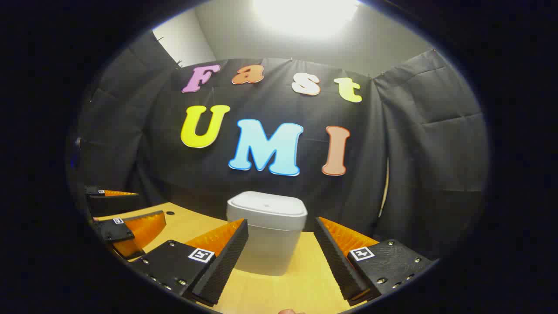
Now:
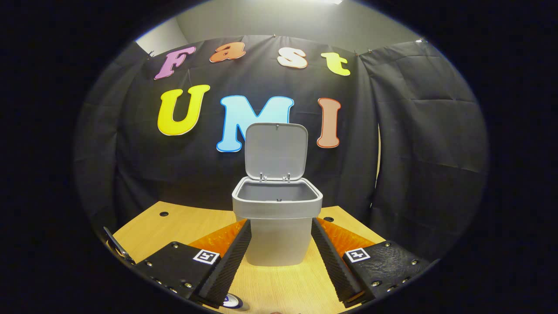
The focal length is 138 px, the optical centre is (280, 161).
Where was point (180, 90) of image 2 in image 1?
[204, 107]
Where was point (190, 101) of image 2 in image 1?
[211, 119]
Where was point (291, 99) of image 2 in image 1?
[301, 126]
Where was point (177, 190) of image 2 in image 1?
[187, 196]
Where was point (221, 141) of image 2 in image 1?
[233, 158]
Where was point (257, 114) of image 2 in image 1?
[268, 138]
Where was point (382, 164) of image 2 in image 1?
[387, 192]
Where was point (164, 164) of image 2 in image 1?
[180, 170]
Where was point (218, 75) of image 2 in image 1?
[237, 97]
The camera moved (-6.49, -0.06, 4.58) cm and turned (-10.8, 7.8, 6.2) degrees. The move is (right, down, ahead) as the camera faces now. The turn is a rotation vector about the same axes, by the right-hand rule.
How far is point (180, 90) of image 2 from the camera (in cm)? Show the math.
Same point in image 1: (204, 107)
Lens distortion: too large to triangulate
Depth by eye: about 50.9 cm
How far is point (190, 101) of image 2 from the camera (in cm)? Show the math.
Same point in image 1: (211, 119)
Lens distortion: too large to triangulate
Depth by eye: about 53.2 cm
